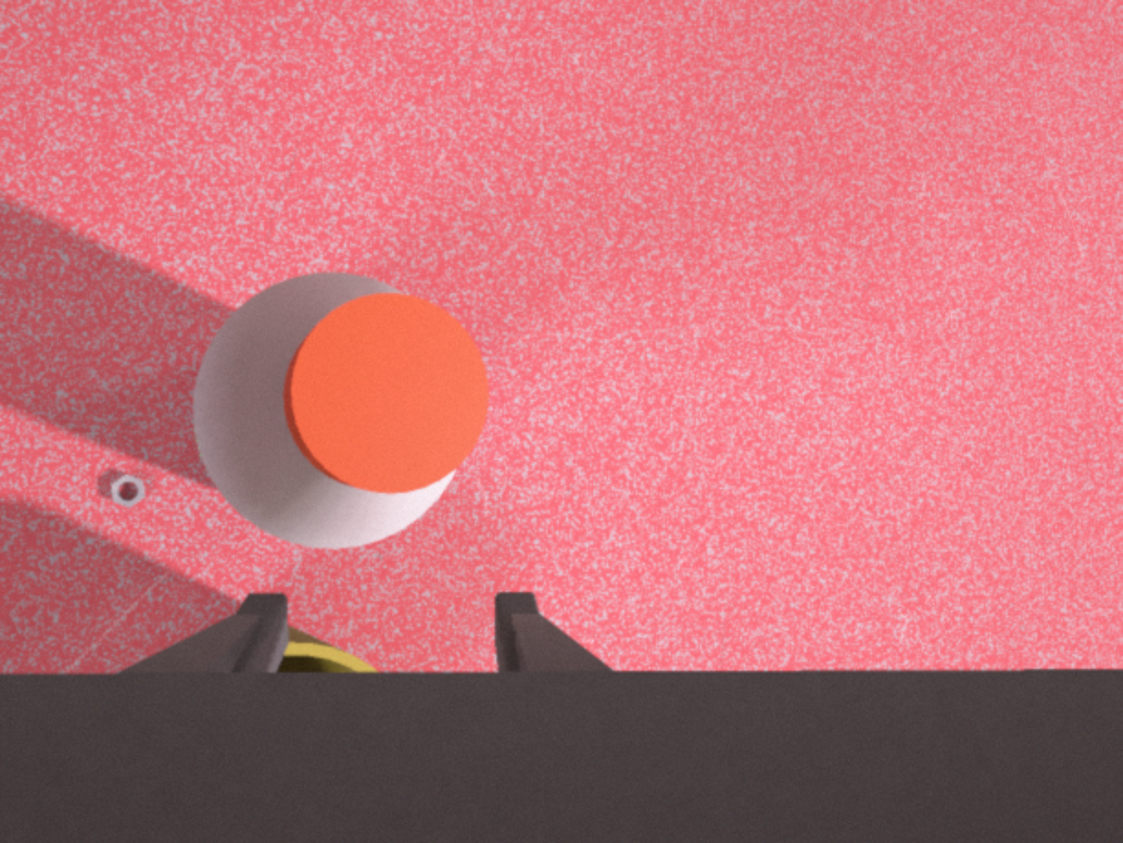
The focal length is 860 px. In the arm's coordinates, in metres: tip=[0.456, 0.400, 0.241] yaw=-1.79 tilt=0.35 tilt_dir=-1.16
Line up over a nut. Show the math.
Nut: pixel (127, 479)
Where the gripper would land: (287, 525)
Error right in the image: about -0.052 m
Error up in the image: about 0.017 m
Image right, in the arm's axes = (cos(yaw), sin(yaw)) = (cos(-1.79), sin(-1.79)) = (-0.217, -0.976)
Image up, in the arm's axes = (-sin(yaw), cos(yaw)) = (0.976, -0.217)
Move = error right * image right + error up * image up = -0.052 * (-0.217, -0.976) + 0.017 * (0.976, -0.217) = (0.028, 0.047) m
Target = tip + move = (0.456, 0.400) + (0.028, 0.047) = (0.484, 0.447) m
Length of the move = sqrt(0.028^2 + 0.047^2) = 0.055 m
Lined up before the move (within 0.02 m)? 0.055 >= 0.02, so no
